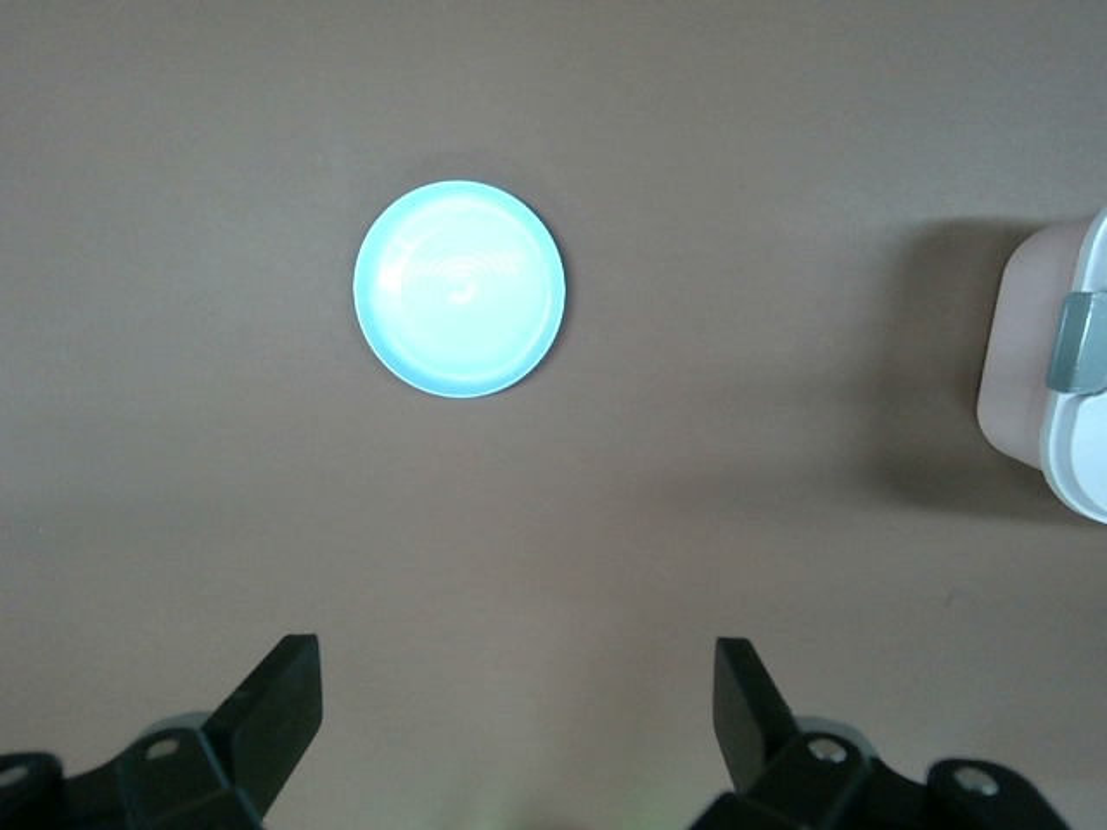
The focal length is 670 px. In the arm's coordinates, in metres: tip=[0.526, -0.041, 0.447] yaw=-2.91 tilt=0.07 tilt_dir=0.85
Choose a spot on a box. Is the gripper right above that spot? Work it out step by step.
Box: at (1059, 407)
Where the gripper would land: (576, 427)
Gap right in the picture ≈ 0.325 m
Gap up in the picture ≈ 0.030 m
Picture right, in the arm's axes = (cos(yaw), sin(yaw)) = (cos(-2.91), sin(-2.91)) = (-0.973, -0.230)
Picture up, in the arm's axes = (-sin(yaw), cos(yaw)) = (0.230, -0.973)
Move = gap right · picture right + gap up · picture up = 0.325 · (-0.973, -0.230) + 0.030 · (0.230, -0.973) = (-0.309, -0.104) m
Goal = tip + move = (0.526, -0.041) + (-0.309, -0.104) = (0.217, -0.145) m
Distance to move = √((-0.309)² + (-0.104)²) = 0.326 m
Lined up (within 0.02 m)? 0.326 ≥ 0.02, so no
